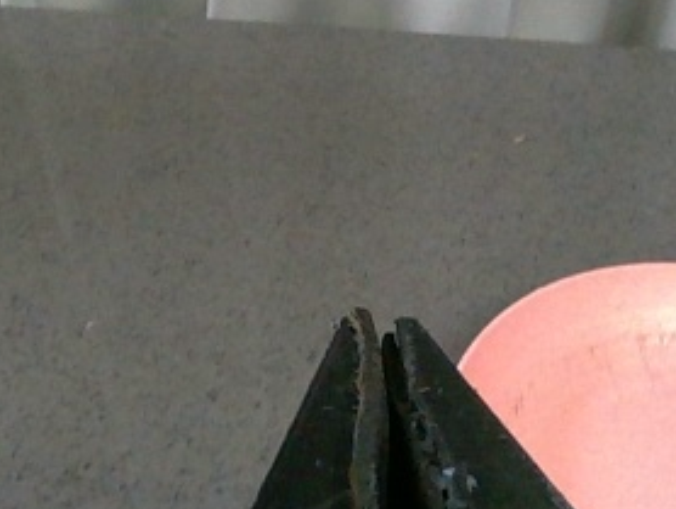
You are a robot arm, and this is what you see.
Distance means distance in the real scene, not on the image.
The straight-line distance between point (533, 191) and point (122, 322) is 227 mm.
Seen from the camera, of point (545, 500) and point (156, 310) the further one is point (156, 310).
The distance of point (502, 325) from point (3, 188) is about 276 mm.
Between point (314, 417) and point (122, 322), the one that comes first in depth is point (314, 417).
